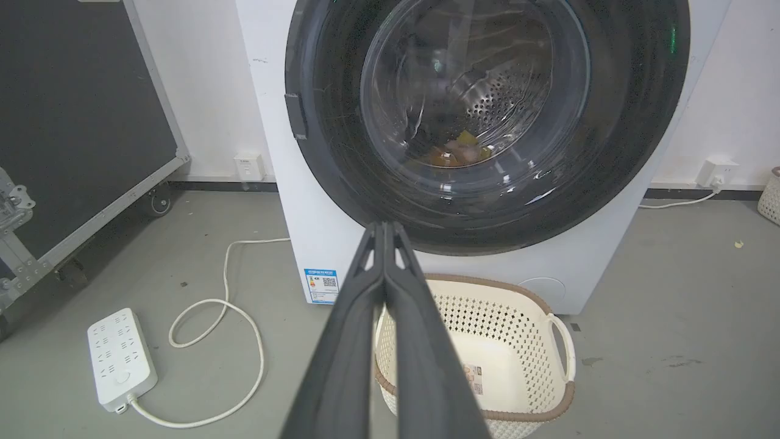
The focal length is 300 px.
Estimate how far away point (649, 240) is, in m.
0.889
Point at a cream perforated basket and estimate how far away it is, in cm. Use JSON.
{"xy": [499, 319], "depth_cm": 60.3}
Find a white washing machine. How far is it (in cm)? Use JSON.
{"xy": [472, 117], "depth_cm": 46.5}
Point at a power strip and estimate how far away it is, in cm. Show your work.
Pixel: (123, 367)
Opposite edges: (93, 371), (148, 351)
Size in the image = sqrt((148 - 93)^2 + (371 - 351)^2) = 59 px
Actual size: about 11.0 cm
Depth = focal length * actual size / size in the image = 300 * 11.0 / 59 = 55.9 cm
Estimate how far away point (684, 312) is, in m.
0.678
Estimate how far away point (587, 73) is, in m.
0.380
